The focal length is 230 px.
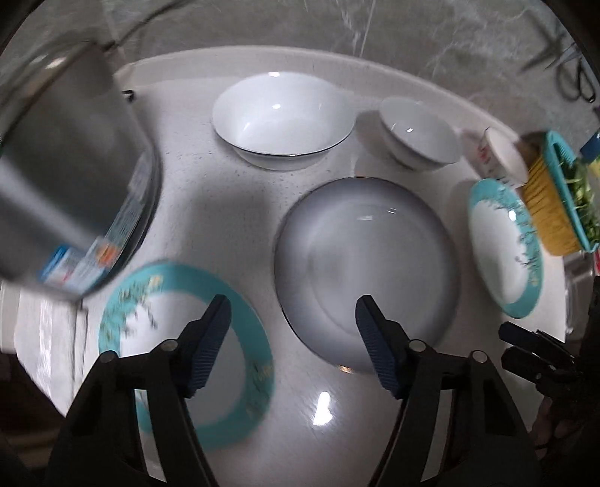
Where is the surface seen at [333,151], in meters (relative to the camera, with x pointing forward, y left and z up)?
(0.309, -0.056, 0.128)

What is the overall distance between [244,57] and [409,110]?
317mm

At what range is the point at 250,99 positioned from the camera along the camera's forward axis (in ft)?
0.972

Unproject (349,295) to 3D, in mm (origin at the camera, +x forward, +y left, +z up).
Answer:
(245, -61, -60)

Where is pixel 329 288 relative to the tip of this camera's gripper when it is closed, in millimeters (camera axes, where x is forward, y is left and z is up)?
(116, -39, -17)

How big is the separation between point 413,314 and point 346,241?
0.401 feet

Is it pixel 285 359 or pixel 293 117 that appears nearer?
pixel 285 359

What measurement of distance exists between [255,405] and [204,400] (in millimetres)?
56

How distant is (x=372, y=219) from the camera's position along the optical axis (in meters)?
0.278

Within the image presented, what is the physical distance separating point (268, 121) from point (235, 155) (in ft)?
0.275

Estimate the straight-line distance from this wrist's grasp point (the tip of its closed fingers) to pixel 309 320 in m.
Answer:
0.115

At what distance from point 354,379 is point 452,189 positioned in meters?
0.320

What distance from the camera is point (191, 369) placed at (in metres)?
0.063

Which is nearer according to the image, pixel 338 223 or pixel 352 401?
pixel 352 401

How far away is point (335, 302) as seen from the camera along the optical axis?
0.793ft

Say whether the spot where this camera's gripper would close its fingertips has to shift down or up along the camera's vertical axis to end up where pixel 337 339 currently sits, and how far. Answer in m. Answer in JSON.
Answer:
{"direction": "down", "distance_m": 0.070}

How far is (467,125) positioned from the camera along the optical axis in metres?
0.359

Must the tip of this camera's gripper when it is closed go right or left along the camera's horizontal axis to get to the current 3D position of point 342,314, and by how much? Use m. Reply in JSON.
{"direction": "right", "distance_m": 0.052}

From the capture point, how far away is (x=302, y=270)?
251 millimetres

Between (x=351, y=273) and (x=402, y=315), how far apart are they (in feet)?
0.265

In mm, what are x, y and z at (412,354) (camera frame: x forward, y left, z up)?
(67, -42, -40)

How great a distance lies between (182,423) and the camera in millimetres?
41

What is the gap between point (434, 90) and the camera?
326mm

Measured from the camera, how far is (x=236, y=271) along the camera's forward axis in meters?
0.244

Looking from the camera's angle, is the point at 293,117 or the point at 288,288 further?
the point at 293,117
